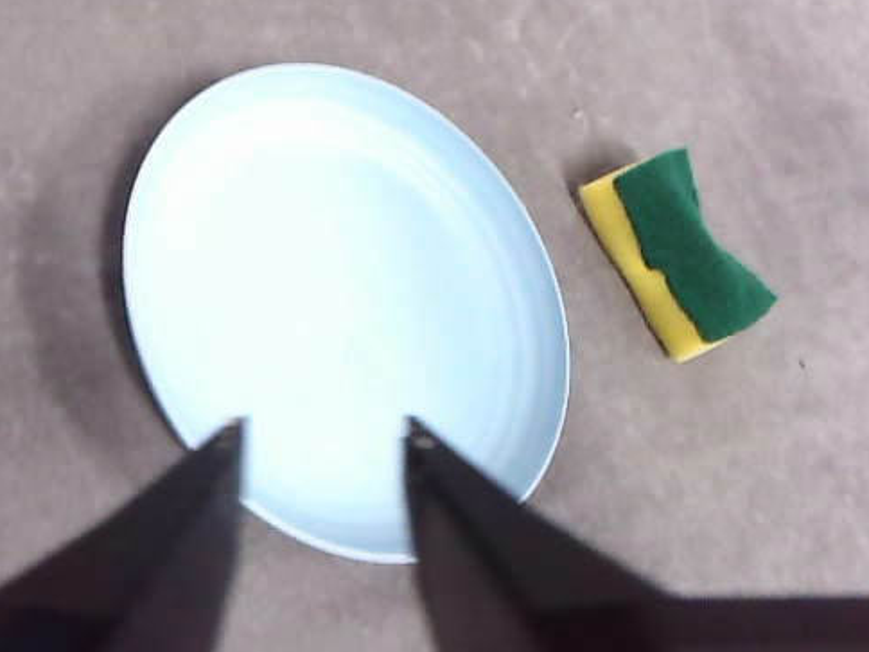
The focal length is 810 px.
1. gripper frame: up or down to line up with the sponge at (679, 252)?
Down.
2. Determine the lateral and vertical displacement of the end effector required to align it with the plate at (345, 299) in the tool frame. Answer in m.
0.008 metres right, 0.055 metres down.
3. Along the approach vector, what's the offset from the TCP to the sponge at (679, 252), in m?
0.271 metres.
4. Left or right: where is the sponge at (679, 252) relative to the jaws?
Right.
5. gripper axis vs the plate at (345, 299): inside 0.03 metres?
No.
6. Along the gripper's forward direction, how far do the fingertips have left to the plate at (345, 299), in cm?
20.9 centimetres.
